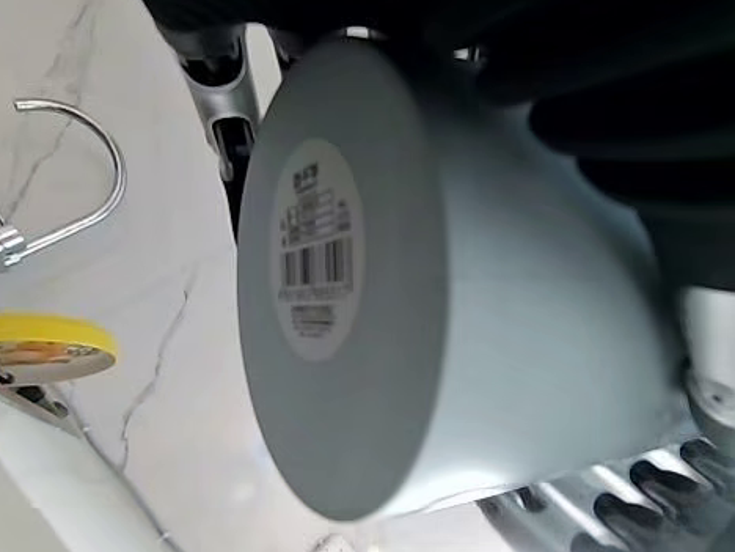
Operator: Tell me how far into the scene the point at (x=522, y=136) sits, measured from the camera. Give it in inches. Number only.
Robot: 3
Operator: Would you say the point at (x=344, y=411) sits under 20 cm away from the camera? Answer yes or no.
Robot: yes
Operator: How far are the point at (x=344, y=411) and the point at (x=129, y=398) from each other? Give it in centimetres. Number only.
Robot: 70
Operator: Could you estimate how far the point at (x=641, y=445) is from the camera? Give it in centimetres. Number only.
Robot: 8
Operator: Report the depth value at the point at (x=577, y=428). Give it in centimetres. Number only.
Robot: 7
